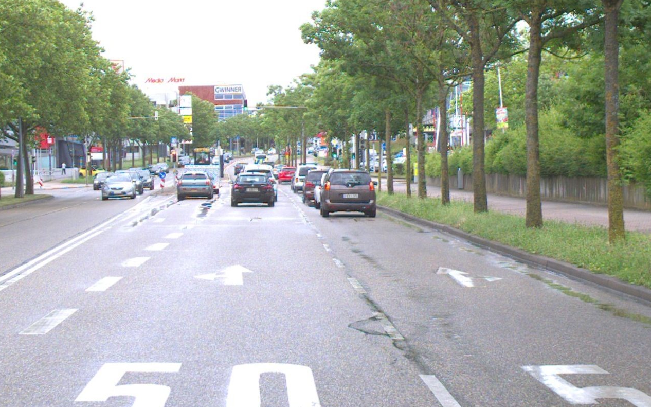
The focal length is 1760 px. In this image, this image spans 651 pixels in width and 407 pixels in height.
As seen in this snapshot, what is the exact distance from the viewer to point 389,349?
15.0m

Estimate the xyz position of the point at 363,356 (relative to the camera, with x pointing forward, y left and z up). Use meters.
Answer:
(14.30, -0.31, -1.23)

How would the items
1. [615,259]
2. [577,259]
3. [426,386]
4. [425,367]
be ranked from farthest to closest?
1. [577,259]
2. [615,259]
3. [425,367]
4. [426,386]

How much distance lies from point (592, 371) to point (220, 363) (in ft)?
9.35

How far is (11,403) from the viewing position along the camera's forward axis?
37.2 feet

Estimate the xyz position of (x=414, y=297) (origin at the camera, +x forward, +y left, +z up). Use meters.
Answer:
(21.34, -1.07, -1.12)

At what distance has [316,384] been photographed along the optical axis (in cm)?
1246

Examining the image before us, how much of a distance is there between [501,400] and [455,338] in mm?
4176

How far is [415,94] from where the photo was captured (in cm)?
6802

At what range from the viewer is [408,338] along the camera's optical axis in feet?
52.5

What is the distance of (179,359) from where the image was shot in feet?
46.6

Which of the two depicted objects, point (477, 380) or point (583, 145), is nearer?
point (477, 380)

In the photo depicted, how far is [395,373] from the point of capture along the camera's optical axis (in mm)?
13259

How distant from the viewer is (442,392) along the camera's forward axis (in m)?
12.1

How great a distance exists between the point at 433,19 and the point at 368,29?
1209 centimetres

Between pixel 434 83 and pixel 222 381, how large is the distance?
49.3m

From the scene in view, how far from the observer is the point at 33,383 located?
487 inches

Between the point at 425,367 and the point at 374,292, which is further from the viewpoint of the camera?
the point at 374,292

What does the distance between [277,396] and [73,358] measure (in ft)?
9.30

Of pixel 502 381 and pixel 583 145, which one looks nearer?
pixel 502 381

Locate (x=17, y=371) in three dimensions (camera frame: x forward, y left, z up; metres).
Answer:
(13.21, 2.32, -1.25)

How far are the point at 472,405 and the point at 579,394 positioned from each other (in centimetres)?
90

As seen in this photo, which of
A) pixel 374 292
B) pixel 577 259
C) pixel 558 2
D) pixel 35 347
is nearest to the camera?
pixel 35 347
